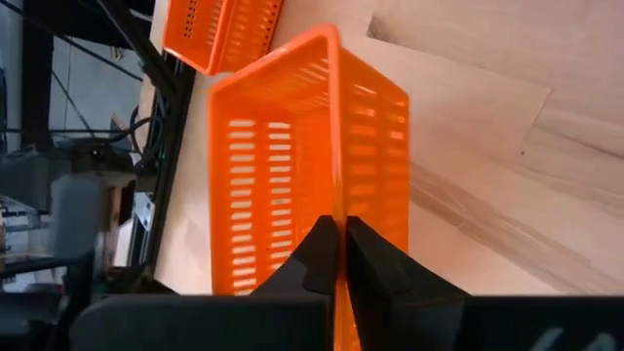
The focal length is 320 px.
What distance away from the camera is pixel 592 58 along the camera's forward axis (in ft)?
0.498

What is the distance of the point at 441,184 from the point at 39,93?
35.69 inches

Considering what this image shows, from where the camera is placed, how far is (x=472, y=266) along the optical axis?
192 mm

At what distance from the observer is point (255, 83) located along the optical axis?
153 mm

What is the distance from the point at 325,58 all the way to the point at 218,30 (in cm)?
17.6

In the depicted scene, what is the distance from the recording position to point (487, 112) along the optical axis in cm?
18.3

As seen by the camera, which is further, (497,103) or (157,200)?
(157,200)

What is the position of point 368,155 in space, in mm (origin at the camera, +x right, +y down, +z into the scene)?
(21, -9, 123)

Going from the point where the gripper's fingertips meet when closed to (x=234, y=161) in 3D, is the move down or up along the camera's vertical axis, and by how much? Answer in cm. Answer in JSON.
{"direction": "up", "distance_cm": 2.9}

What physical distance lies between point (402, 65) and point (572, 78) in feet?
0.313

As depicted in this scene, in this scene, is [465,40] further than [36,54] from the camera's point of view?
No

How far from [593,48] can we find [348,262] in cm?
16.3

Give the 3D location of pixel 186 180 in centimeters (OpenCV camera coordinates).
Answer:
(-17.6, 0.3, 43.5)

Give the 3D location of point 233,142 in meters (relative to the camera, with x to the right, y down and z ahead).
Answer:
(-0.047, -0.021, 0.183)

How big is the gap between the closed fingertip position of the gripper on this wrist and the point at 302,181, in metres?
0.086

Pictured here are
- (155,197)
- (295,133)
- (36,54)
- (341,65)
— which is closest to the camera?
(341,65)

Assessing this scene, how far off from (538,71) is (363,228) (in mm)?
146

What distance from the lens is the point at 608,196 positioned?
0.150m

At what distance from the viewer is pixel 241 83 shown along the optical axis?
155mm

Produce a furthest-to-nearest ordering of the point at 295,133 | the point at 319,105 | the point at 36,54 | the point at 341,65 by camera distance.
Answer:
the point at 36,54 → the point at 295,133 → the point at 319,105 → the point at 341,65

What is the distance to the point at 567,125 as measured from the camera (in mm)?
159

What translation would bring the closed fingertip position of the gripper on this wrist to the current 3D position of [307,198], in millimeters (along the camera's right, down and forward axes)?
(-14, -7, 80)

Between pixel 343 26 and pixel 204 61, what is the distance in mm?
139

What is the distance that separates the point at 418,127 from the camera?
8.29 inches

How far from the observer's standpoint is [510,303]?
0.034 meters

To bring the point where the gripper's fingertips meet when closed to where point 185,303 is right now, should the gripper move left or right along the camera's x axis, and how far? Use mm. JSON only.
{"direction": "left", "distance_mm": 24}

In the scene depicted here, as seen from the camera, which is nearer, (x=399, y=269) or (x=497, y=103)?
(x=399, y=269)
